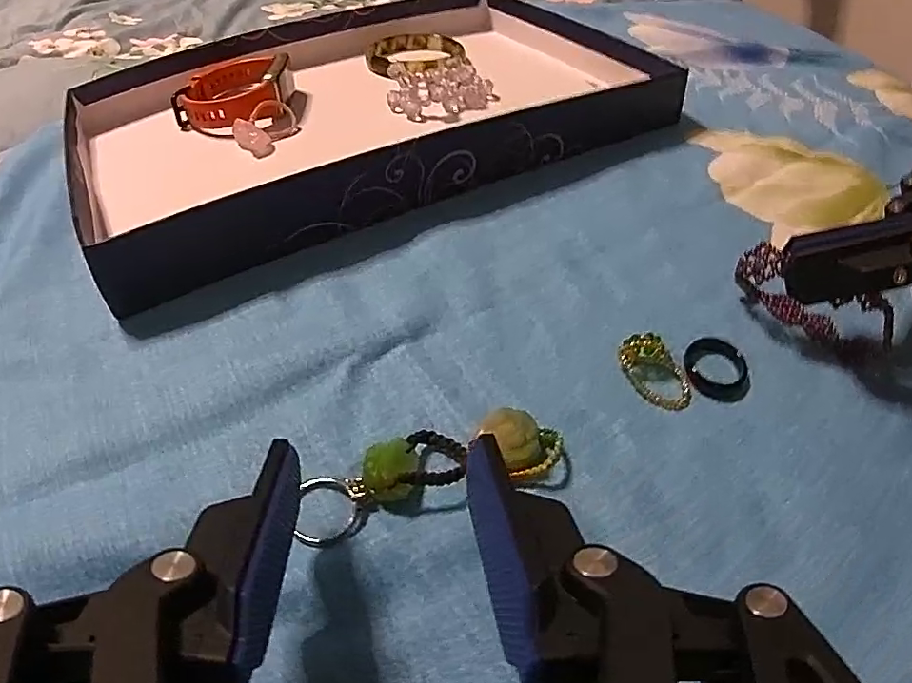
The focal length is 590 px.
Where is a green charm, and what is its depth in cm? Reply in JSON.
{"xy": [386, 462], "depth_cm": 13.9}
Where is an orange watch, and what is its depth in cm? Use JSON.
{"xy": [244, 97], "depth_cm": 27.6}
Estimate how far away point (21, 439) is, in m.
0.15
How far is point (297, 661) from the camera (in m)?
0.11
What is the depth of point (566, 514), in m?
0.09
